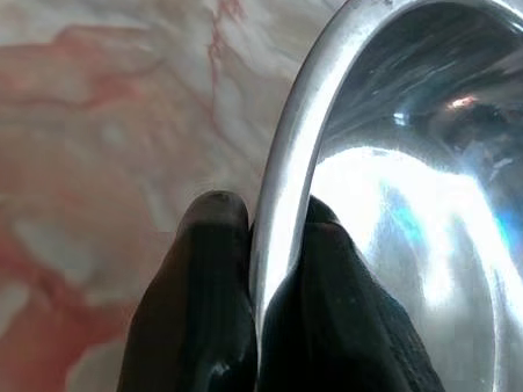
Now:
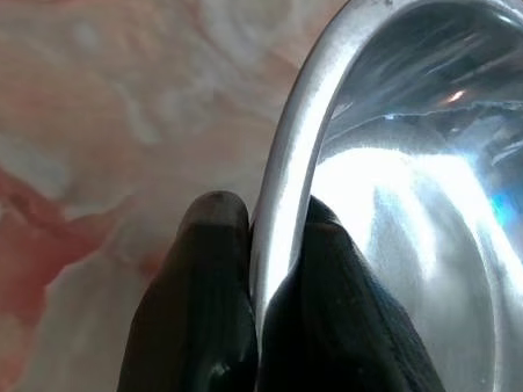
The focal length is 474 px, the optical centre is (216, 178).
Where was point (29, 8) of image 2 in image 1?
[64, 111]
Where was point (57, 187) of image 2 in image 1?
[81, 273]
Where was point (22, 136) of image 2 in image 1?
[52, 225]
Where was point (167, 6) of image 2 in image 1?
[186, 108]
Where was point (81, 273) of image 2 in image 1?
[101, 358]
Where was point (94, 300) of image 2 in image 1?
[112, 387]
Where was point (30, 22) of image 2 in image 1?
[64, 123]
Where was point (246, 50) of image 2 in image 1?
[257, 147]
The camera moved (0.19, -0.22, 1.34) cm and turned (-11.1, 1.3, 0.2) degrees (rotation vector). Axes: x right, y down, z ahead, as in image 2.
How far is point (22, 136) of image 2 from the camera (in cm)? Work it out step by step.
Match in image 1: (52, 225)
Lens distortion: small
Corrected for the turn = (52, 225) rotated by (11.1, -1.3, -0.2) degrees = (40, 133)
Disparity in x = 40 - 22 = 18 px
Pixels from centre = 40 - 216 = -176 px
Depth = (focal length * move right - pixels from centre * move ahead) / disparity = (474 * 0.19 - (-176) * 1.34) / 18 = (90.06 - (-235.84)) / 18 = 325.9 / 18 = 18.1 cm
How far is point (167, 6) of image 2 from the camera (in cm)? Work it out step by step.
Match in image 1: (186, 108)
Lens distortion: small
Corrected for the turn = (186, 108) rotated by (11.1, -1.3, -0.2) degrees = (173, 10)
Disparity in x = 173 - 167 = 6 px, too small to triangulate
Depth ≈ 24.8 cm
